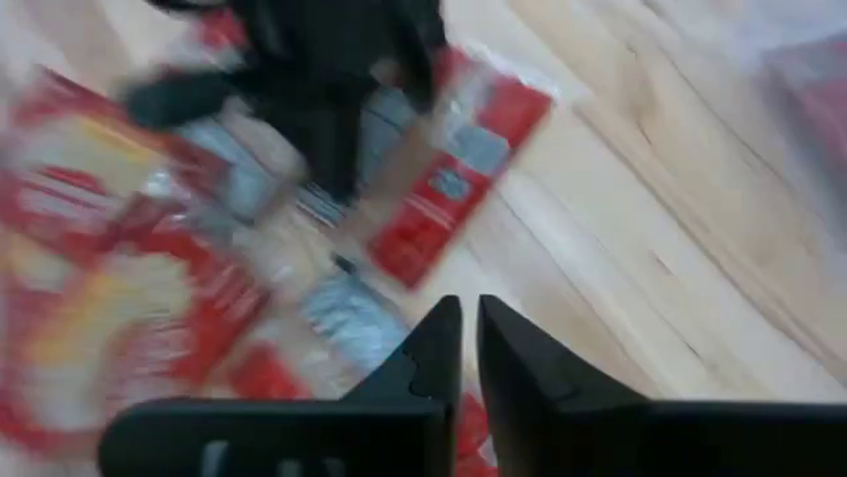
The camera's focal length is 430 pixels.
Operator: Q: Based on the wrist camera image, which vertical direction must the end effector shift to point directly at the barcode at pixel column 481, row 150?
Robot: Up
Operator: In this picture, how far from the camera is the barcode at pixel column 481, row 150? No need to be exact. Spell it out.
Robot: Twenty-seven centimetres
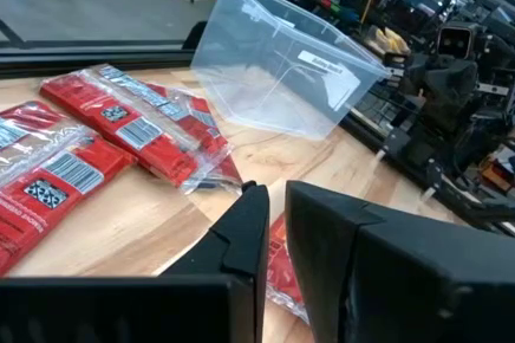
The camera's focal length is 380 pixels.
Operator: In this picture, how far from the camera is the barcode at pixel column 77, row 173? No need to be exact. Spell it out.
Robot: Twenty-nine centimetres
